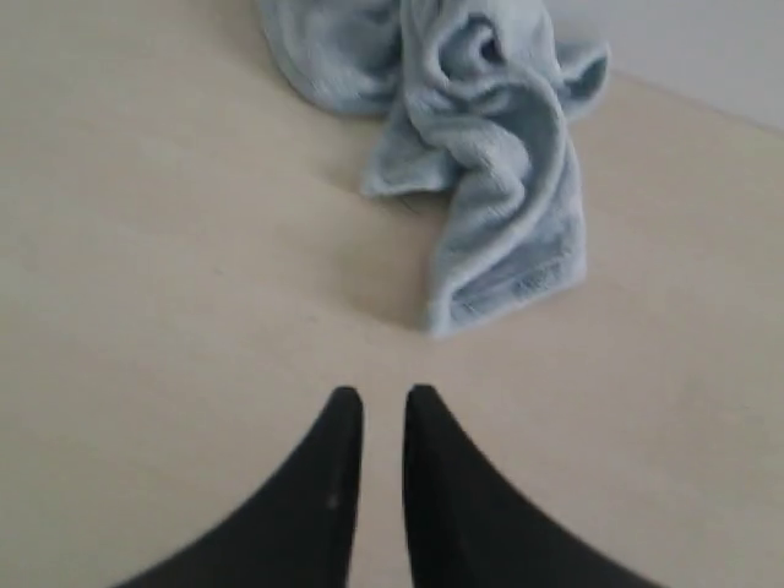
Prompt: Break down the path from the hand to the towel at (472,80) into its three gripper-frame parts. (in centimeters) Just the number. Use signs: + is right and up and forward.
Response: (6.3, 4.7, 34.8)

